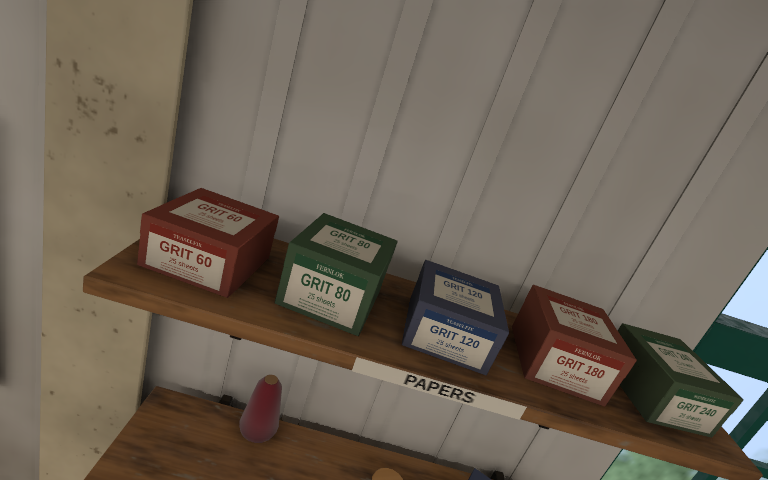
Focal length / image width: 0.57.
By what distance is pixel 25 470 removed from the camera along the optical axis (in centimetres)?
97.2

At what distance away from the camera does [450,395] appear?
49.7 cm

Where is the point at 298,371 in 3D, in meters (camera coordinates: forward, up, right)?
(0.827, -0.245, -0.160)

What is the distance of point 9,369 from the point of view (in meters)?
0.866

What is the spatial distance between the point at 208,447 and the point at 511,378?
0.505m

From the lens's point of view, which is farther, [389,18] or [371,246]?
[389,18]

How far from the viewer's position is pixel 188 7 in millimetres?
566

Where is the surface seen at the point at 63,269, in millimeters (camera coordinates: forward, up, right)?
(720, -48, -520)

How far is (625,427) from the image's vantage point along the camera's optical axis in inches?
20.44

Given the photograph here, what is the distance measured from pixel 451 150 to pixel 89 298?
0.639 m

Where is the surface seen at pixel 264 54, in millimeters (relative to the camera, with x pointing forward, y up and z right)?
(625, 261, -168)

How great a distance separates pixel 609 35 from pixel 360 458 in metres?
0.774

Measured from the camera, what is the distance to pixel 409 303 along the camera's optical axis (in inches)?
24.34

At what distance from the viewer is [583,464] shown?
884mm

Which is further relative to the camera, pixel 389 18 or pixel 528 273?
pixel 528 273

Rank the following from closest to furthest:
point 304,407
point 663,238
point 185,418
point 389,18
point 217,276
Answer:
point 217,276 → point 389,18 → point 663,238 → point 185,418 → point 304,407

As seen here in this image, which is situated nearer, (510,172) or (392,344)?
(392,344)

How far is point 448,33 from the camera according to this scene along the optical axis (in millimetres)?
603

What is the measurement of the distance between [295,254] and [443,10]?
38.2 centimetres

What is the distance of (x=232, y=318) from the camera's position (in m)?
0.476

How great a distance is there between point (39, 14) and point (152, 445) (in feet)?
2.133

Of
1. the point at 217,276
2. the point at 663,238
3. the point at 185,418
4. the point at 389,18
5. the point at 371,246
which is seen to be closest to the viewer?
the point at 217,276

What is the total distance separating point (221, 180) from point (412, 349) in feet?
1.326
